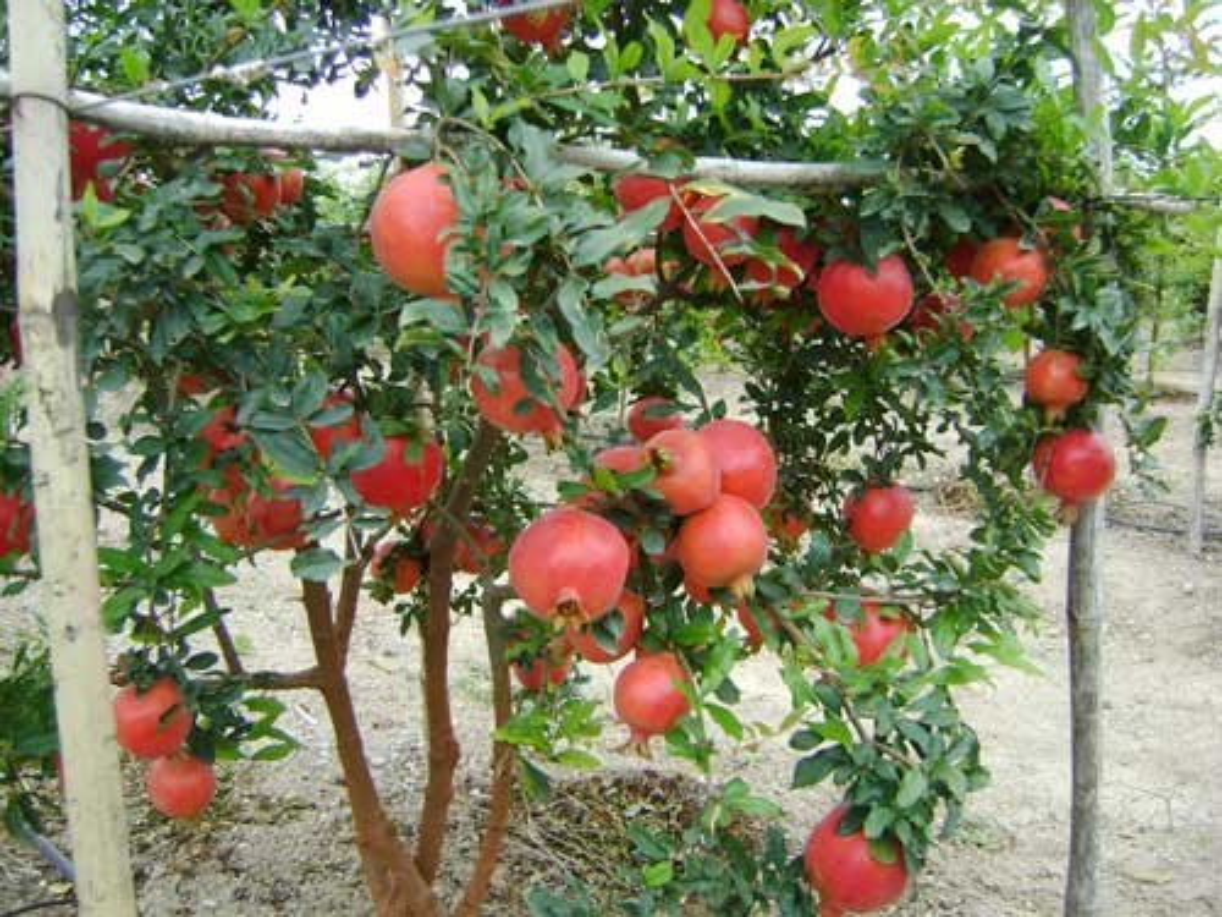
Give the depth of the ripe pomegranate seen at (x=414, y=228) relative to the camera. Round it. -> 129cm
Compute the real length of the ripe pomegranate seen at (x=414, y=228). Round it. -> 10cm
